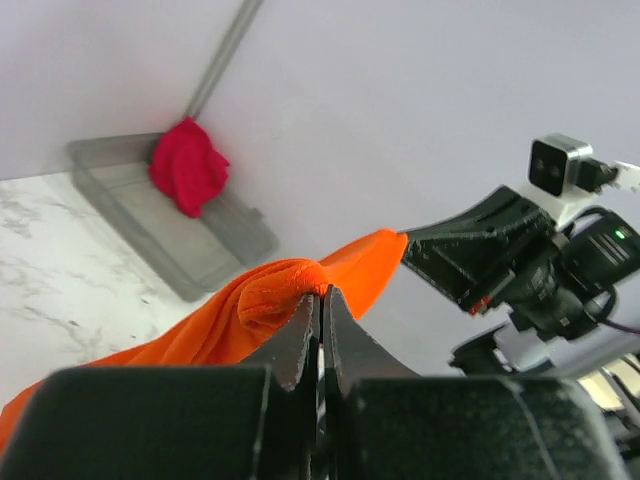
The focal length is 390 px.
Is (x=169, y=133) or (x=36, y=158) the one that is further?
(x=169, y=133)

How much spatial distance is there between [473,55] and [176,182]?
2.297ft

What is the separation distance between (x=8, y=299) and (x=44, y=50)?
1.271 ft

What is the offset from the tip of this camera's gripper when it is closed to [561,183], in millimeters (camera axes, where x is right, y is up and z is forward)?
(185, 64, 153)

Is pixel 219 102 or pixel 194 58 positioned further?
pixel 219 102

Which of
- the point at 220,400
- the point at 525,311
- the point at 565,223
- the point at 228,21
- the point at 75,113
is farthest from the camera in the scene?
the point at 228,21

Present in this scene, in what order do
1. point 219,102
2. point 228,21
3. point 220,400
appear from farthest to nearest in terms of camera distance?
point 219,102
point 228,21
point 220,400

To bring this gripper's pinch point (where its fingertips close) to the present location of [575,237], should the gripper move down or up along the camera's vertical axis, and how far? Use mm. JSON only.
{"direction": "up", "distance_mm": 22}

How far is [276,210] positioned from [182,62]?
1.268 feet

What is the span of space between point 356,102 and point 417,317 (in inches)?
20.22

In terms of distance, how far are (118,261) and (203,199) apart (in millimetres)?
267

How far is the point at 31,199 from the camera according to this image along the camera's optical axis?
735mm

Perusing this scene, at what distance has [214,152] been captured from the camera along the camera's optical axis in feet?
3.173

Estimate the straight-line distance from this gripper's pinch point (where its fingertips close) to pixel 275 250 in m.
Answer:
0.833

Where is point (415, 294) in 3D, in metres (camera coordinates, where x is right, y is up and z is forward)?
(0.212, -0.124, 0.924)

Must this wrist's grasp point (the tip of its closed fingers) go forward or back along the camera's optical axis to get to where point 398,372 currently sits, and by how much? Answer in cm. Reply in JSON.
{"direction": "back", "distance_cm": 11.6}

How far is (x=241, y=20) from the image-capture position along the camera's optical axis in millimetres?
845

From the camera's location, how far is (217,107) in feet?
3.139

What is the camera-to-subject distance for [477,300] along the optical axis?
31.3 centimetres

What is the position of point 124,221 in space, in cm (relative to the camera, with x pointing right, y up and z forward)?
(-42.1, 4.3, 81.6)

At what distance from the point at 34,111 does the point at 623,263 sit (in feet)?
2.801

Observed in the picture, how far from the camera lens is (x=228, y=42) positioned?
872 mm

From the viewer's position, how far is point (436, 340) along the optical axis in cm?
94.1

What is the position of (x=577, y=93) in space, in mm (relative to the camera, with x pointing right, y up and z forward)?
(439, 259, 674)

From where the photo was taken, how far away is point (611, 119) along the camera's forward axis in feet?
2.187

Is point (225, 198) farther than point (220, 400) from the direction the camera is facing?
Yes

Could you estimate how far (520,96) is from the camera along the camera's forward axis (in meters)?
0.708
